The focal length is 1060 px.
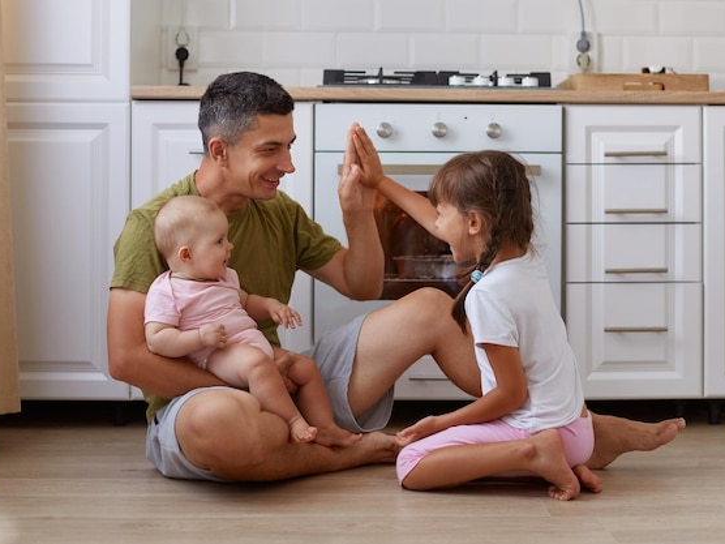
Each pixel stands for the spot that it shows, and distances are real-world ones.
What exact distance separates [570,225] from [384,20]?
97 centimetres

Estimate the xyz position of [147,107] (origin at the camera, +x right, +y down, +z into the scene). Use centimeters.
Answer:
(-54, -42, 269)

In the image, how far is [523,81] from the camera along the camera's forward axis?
282 cm

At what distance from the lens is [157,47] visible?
3.19 metres

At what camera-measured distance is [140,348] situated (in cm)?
204

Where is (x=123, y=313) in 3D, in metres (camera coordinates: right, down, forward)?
(-0.47, 0.08, 2.06)

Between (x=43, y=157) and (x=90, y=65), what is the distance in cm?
26

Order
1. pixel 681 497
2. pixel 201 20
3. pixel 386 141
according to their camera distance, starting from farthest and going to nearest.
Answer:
pixel 201 20 > pixel 386 141 > pixel 681 497

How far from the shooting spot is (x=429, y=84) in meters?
2.89

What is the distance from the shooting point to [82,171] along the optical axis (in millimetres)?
2683

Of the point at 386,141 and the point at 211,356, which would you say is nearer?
the point at 211,356

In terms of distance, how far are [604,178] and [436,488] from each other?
3.56 feet

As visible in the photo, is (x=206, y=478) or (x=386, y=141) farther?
(x=386, y=141)

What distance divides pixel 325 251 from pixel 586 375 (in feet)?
2.72

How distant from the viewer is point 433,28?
3291mm

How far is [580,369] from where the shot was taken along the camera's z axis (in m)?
2.75

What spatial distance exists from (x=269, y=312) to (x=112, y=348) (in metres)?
0.32

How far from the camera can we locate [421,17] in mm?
3287

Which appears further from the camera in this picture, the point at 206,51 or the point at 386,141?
the point at 206,51

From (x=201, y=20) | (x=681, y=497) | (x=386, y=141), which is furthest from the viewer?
(x=201, y=20)

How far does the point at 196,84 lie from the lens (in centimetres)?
325

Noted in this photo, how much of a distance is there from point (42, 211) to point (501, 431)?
1342 mm

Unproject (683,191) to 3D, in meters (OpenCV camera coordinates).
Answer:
(0.83, -0.21, 2.76)
